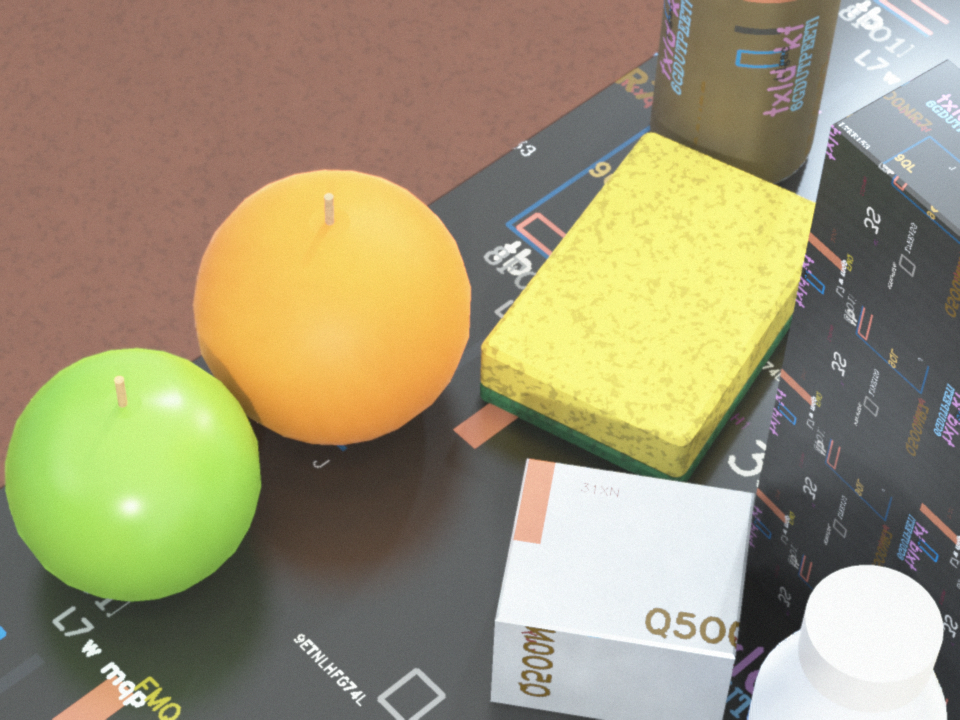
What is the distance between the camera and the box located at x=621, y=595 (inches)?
Somewhere near 23.6 in.
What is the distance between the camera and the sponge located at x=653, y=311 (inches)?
Somewhere near 26.8 in.
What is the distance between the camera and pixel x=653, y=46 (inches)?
Somewhere near 69.5 in.
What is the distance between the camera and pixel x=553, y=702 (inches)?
Somewhere near 24.4 in.
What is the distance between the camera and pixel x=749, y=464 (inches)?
Somewhere near 26.7 in.
